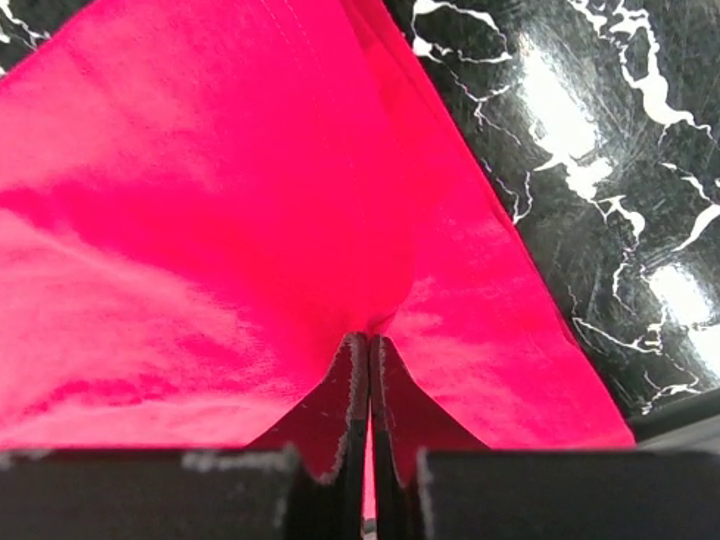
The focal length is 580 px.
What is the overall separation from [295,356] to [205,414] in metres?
0.064

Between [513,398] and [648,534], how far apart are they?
227mm

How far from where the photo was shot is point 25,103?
7.83 inches

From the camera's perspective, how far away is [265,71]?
0.180m

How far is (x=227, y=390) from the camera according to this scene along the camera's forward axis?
26.3 centimetres

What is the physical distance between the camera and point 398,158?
0.194 meters

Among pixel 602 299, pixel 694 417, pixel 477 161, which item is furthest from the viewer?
pixel 694 417

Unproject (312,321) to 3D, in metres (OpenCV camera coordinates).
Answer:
(-0.019, 0.021, 0.236)

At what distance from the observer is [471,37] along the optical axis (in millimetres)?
173

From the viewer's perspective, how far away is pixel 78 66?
0.189m

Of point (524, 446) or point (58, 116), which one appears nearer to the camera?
point (58, 116)

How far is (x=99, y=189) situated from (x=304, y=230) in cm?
7.7

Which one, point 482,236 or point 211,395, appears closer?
point 482,236

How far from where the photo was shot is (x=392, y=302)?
22.7cm

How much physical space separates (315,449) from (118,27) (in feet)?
0.517

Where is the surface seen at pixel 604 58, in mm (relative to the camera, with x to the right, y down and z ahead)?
(74, -64, 171)

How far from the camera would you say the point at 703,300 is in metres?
0.217

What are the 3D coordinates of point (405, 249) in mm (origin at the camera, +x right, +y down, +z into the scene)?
(17, -8, 213)

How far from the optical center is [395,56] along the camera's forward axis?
0.581 feet

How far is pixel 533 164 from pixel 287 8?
0.093 m

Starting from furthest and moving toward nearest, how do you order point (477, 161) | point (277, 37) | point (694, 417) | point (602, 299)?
point (694, 417) > point (602, 299) > point (477, 161) > point (277, 37)

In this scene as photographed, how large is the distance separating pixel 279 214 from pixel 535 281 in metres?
0.100
